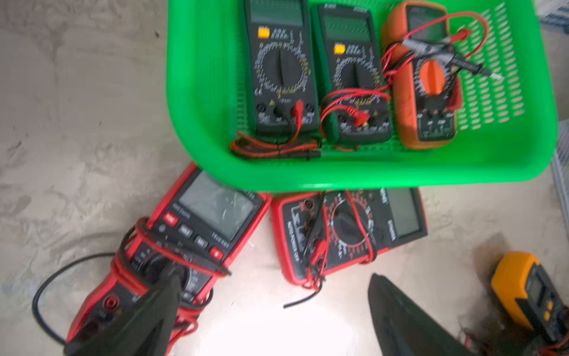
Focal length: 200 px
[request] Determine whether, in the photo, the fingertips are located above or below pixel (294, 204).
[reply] Below.
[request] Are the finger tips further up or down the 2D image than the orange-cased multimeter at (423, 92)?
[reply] Down.
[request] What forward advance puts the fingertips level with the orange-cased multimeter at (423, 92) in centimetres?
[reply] 19.0 centimeters.
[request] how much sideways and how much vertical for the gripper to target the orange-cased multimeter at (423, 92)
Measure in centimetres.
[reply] Right 17.8 centimeters, up 6.1 centimeters.
